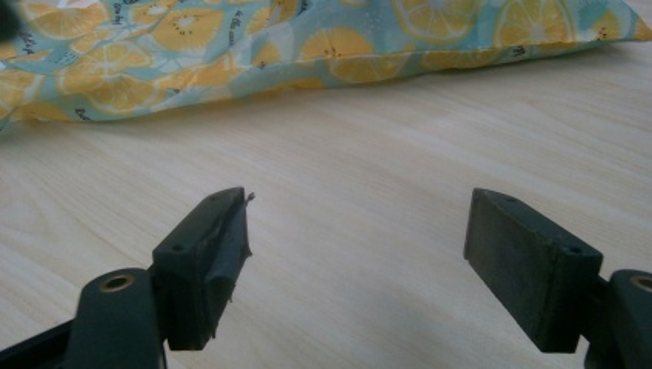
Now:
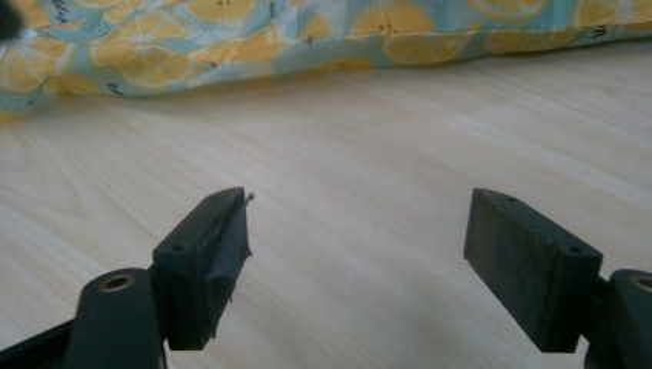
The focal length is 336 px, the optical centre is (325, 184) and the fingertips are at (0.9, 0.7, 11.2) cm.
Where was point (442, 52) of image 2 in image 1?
[384, 72]
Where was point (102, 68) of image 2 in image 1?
[69, 96]
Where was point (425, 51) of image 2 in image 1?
[368, 71]
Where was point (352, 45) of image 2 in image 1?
[302, 68]
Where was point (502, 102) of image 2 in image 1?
[441, 115]
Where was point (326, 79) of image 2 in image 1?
[282, 99]
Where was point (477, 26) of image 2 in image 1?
[412, 48]
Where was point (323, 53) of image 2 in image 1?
[276, 76]
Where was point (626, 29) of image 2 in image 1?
[541, 49]
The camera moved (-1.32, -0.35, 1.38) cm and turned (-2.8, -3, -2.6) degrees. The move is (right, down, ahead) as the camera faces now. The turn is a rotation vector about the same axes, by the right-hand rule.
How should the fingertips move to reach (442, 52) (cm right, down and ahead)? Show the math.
In image 1: (384, 72)
Lens distortion: small
Without the rotation = (384, 72) rotated by (2.8, 3, 2.6) degrees = (409, 55)
Disparity in x = 409 − 442 = -33 px
Pixels from centre = 409 − 325 = 84 px
Depth = (focal length × move right − pixels from centre × move ahead) / disparity = (336 × (-1.32) − 84 × 1.38) / (-33) = (-443.52 − 115.92) / (-33) = -559.44 / (-33) = 17.0 cm
Right of the camera = (x − centre x) × depth / focal length = (442 − 325) × 17.0 / 336 = 5.9 cm
Down from the camera = (y − centre y) × depth / focal length = (52 − 184) × 17.0 / 336 = -6.7 cm
From the fingertips = (right, down, depth) − fingertips = (5.9, -6.7, 17.0) − (0.9, 0.7, 11.2) = (5.0, -7.4, 5.8) cm
Would closing now pinch that exact spot? no
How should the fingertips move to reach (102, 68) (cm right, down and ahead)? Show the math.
In image 1: (69, 96)
Lens distortion: small
Without the rotation = (69, 96) rotated by (2.8, 3, 2.6) degrees = (97, 71)
Disparity in x = 97 − 102 = -5 px, too small to triangulate
Depth ≈ 17.4 cm
Right of the camera ≈ -11.7 cm
Down from the camera ≈ -6.1 cm
From the fingertips = (right, down, depth) − fingertips = (-11.7, -6.1, 17.4) − (0.9, 0.7, 11.2) = (-12.6, -6.8, 6.2) cm
Would closing now pinch that exact spot? no
